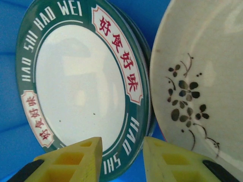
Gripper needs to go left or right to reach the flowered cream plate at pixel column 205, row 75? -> right
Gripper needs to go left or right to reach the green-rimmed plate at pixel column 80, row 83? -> left
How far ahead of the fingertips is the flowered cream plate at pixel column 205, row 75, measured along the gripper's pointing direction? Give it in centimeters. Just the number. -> 1.1
